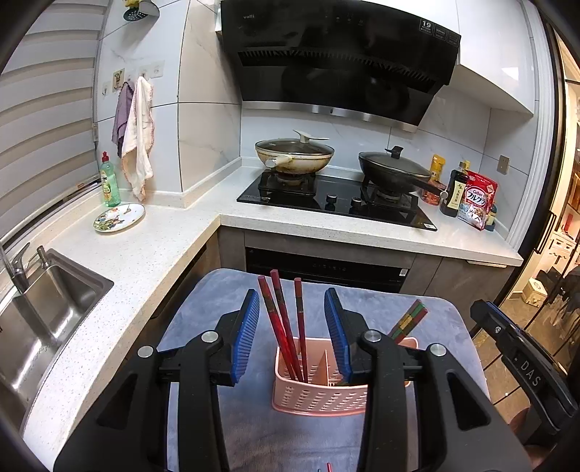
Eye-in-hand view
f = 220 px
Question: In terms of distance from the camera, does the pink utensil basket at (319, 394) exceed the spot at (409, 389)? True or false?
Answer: False

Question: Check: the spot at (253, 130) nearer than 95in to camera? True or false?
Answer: True

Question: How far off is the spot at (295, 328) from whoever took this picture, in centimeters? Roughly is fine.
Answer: Its depth is about 42cm.

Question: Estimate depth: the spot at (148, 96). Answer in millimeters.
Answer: That's 495mm.

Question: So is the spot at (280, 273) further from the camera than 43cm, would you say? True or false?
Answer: True

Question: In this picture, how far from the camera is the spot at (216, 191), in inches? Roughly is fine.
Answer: I'd estimate 33in.

